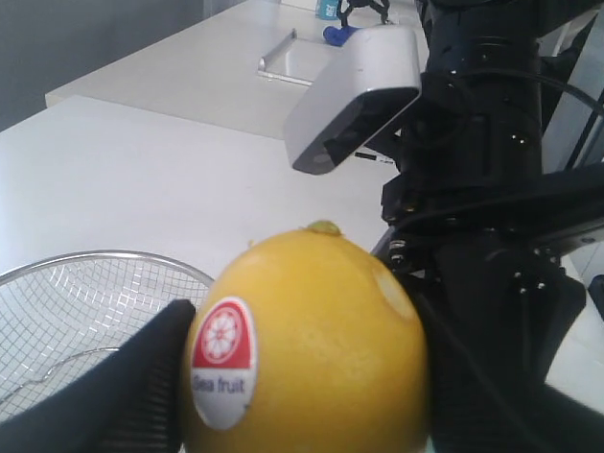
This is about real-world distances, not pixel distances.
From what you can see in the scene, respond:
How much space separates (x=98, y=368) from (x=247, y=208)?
0.501 meters

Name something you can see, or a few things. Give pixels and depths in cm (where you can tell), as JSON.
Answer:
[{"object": "mesh basket", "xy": [81, 286]}, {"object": "lemon", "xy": [319, 333], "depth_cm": 8.5}, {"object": "red-and-white sticker", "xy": [224, 366], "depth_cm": 8.5}]

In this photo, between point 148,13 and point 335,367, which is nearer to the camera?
point 335,367

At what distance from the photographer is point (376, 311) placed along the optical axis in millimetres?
91

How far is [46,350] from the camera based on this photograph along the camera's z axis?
1.179 ft

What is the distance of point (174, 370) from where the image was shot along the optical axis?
9.7 centimetres

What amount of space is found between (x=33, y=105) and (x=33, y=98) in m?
0.016

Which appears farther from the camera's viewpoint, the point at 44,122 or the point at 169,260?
the point at 44,122

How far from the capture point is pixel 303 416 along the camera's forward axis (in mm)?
82

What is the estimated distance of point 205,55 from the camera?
3.759 ft

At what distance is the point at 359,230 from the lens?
56.9 centimetres

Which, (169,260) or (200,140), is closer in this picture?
(169,260)

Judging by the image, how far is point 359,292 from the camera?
0.300ft

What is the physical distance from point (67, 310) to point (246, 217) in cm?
23.9

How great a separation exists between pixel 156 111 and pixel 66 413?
0.815 metres

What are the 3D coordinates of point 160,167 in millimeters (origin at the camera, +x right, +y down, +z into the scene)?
(-195, -81, 647)

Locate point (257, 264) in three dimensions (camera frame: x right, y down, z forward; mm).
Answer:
(-9, 8, 97)

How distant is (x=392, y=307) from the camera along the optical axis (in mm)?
95
